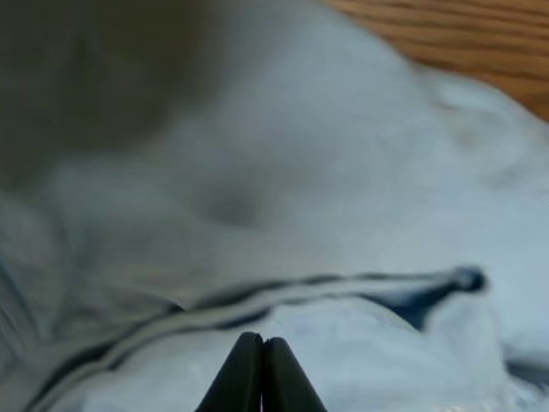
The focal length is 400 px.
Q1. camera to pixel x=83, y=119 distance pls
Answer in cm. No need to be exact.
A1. Estimated at 11 cm.

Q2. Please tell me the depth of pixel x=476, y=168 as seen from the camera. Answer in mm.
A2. It's 142 mm away.

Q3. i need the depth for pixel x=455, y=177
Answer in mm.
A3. Depth: 142 mm.

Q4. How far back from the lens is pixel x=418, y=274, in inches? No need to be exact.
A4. It's about 6 in away.

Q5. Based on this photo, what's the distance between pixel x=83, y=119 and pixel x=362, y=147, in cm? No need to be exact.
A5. My estimate is 9 cm.

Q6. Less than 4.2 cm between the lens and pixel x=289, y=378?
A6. No

